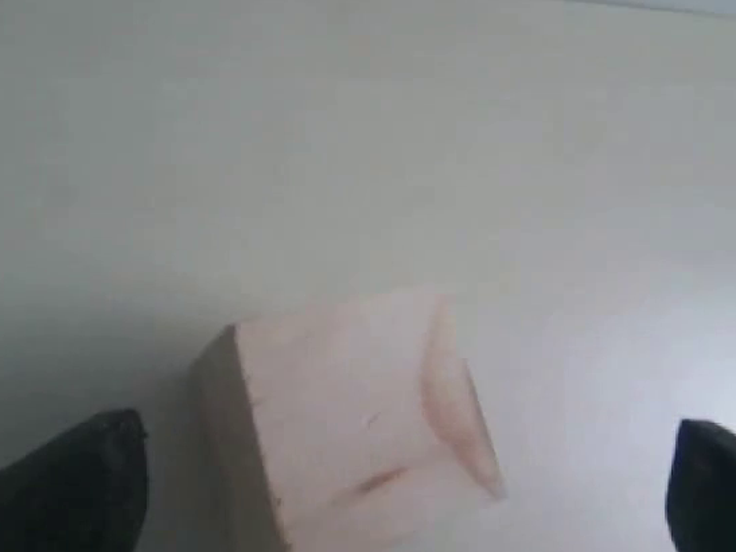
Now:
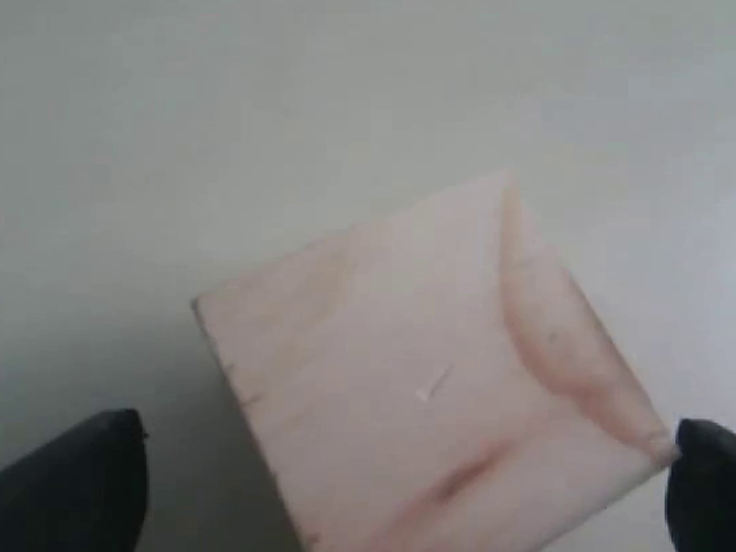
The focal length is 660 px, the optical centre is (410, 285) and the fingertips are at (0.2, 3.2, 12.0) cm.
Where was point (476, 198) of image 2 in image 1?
[418, 304]
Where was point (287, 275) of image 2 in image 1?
[293, 324]
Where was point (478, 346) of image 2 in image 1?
[401, 401]
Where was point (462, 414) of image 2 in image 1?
[384, 441]
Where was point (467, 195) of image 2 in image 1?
[413, 301]
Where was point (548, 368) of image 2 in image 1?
[440, 424]
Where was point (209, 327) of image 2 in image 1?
[239, 348]
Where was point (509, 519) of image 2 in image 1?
[400, 512]
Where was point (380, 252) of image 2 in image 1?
[353, 323]
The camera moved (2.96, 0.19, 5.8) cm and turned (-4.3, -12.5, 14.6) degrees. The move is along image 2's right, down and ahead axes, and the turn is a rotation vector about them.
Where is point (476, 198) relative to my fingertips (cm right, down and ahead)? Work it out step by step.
Match in image 1: (418, 304)
Lens distortion: small
Without the rotation = (418, 304) rotated by (4.3, 12.5, -14.6) degrees = (562, 233)
Shift in x = 562 − 476 = 86 px
Pixels from centre = 562 − 410 = 152 px
Depth = (focal length × move right − pixels from centre × move ahead) / shift = (660 × 2.96 − 152 × 5.8) / 86 = (1953.6 − 881.6) / 86 = 1072 / 86 = 12.5 cm
Right of the camera = (x − centre x) × depth / focal length = (476 − 410) × 12.5 / 660 = 1.2 cm
Down from the camera = (y − centre y) × depth / focal length = (198 − 285) × 12.5 / 660 = -1.6 cm
Offset = (right, down, depth) − fingertips = (1.2, -1.6, 12.5) − (0.2, 3.2, 12.0) = (1.0, -4.8, 0.5) cm
Is that point where the fingertips would close? no
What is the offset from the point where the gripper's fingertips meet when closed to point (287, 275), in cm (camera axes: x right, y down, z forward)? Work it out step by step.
Match in image 1: (293, 324)
Lens distortion: small
Without the rotation = (293, 324) rotated by (4.3, 12.5, -14.6) degrees = (444, 284)
Shift in x = 444 − 287 = 157 px
Pixels from centre = 444 − 410 = 34 px
Depth = (focal length × move right − pixels from centre × move ahead) / shift = (660 × 2.96 − 34 × 5.8) / 157 = (1953.6 − 197.2) / 157 = 1756.4 / 157 = 11.2 cm
Right of the camera = (x − centre x) × depth / focal length = (287 − 410) × 11.2 / 660 = -2.1 cm
Down from the camera = (y − centre y) × depth / focal length = (275 − 285) × 11.2 / 660 = -0.2 cm
Offset = (right, down, depth) − fingertips = (-2.1, -0.2, 11.2) − (0.2, 3.2, 12.0) = (-2.3, -3.4, -0.8) cm
Is that point where the fingertips would close? no
